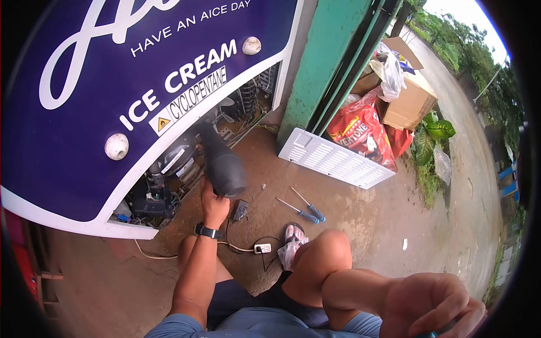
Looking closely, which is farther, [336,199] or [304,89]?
[336,199]

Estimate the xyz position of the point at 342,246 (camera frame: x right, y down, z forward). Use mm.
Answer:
(184, 191, 354)

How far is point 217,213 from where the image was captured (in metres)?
0.403

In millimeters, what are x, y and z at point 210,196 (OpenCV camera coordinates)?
(-137, 73, 410)

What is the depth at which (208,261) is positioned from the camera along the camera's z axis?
0.356 meters

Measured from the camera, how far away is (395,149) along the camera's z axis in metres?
0.910

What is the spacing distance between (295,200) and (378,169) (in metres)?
0.473

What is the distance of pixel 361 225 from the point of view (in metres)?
0.890

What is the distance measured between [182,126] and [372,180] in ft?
3.266

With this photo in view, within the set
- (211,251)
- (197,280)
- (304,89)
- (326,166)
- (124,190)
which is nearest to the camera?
(124,190)

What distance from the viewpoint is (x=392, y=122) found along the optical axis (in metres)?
0.716

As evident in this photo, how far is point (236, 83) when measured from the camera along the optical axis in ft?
1.129

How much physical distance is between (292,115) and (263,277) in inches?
30.12

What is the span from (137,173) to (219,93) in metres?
0.222

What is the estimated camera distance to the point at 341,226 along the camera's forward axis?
87.1cm

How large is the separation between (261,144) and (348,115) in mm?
498

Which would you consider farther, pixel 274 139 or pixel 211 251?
pixel 274 139

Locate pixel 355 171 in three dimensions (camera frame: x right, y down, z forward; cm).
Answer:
(48.0, 2.6, 83.9)

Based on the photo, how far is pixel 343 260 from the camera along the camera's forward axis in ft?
1.123

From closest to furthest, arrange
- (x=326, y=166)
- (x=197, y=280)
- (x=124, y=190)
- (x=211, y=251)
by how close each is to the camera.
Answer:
1. (x=124, y=190)
2. (x=197, y=280)
3. (x=211, y=251)
4. (x=326, y=166)

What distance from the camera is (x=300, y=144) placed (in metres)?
0.777

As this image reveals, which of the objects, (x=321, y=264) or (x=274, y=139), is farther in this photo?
(x=274, y=139)

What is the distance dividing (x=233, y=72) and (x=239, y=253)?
75.4cm
